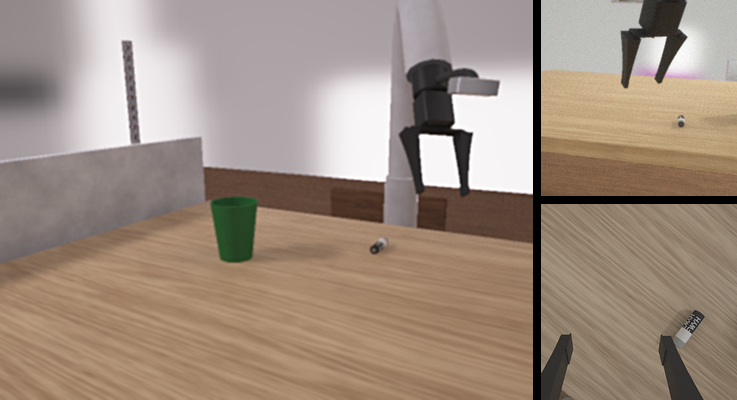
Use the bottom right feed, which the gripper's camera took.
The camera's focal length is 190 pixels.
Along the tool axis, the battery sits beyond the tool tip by 69 millimeters.
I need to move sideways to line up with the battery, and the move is 87 millimeters to the right.
